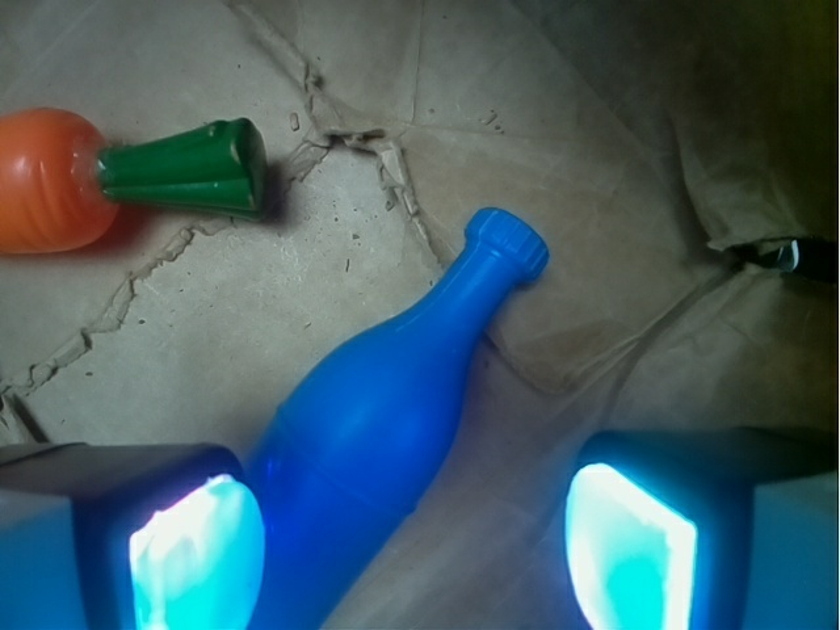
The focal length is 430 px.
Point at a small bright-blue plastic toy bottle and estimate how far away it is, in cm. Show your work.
Pixel: (351, 452)
Opposite edges: (265, 559), (530, 228)
Apparent span = √((530 − 265)² + (559 − 228)²) = 424 px
Real span ≈ 8.0 cm
Distance from the camera = focal length × real span / apparent span = 430 × 8.0 / 424 = 8.1 cm
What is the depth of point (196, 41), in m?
0.096
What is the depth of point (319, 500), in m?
0.076
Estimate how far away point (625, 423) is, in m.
0.099
